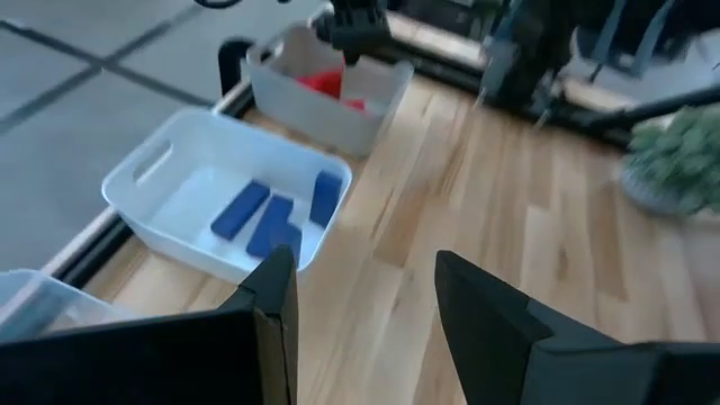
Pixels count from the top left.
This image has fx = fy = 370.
Prompt: Check: pixel x=554, y=91 nearer than 1000 millimetres to camera? (Y/N)
Response: Y

Prompt: Length of the straight line joining pixel x=579, y=164 and pixel x=579, y=299, in millimetres?
Response: 251 millimetres

Prompt: What is the depth value of pixel x=320, y=374, in millimetres?
Response: 327 millimetres

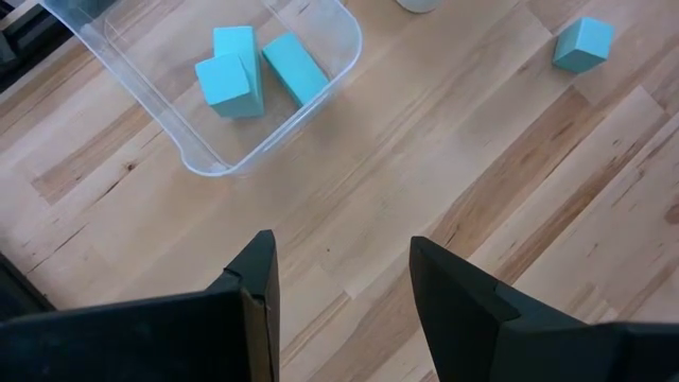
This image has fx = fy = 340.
Prompt: Check: pixel x=639, y=252 nearer than 200 millimetres to camera? (Y/N)
Response: N

Prompt: Length of the straight line joining pixel x=248, y=239 and pixel x=231, y=254, in millimetres?
Response: 18 millimetres

Prompt: What is the depth value of pixel x=205, y=238, in millimetres?
Response: 280 millimetres

